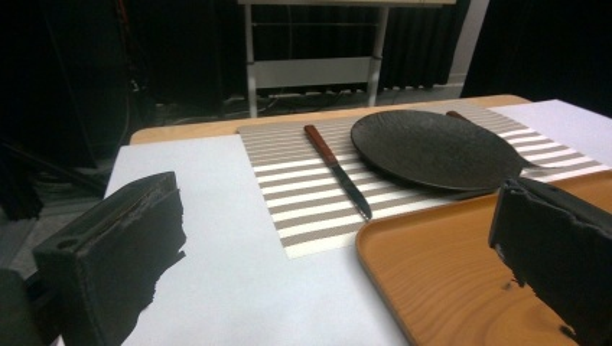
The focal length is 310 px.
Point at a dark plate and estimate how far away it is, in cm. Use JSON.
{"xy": [430, 147], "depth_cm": 42.2}
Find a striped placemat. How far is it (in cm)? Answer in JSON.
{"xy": [318, 219], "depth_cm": 30.6}
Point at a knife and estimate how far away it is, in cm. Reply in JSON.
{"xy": [347, 185], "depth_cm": 34.9}
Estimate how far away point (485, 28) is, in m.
1.394
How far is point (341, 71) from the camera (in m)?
1.887
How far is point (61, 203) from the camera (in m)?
1.237
